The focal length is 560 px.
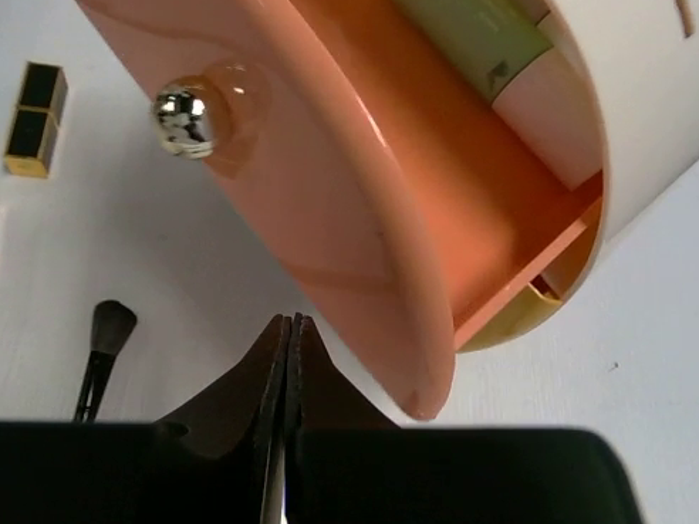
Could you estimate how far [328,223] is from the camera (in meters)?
0.146

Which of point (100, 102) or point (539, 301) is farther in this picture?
point (100, 102)

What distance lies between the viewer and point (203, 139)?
0.509 ft

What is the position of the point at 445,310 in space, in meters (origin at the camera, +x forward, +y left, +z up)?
(0.138, -0.023, -0.012)

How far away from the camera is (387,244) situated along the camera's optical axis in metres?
0.131

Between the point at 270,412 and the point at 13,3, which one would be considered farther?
the point at 13,3

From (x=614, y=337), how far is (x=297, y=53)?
37.7 centimetres

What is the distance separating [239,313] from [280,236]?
0.190m

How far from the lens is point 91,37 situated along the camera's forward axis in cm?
39.8

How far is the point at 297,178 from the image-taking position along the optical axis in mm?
147

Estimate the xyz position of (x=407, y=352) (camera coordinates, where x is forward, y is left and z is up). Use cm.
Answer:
(15.2, -1.5, -2.5)

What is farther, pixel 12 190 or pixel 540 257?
pixel 12 190

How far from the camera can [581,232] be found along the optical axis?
0.179 metres

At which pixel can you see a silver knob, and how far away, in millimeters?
[185,118], 151 millimeters

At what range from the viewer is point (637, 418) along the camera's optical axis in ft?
1.308

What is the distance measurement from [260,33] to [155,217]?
26.0cm

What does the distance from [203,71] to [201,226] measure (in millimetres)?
222

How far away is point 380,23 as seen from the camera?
215mm

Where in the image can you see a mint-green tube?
(472,19)
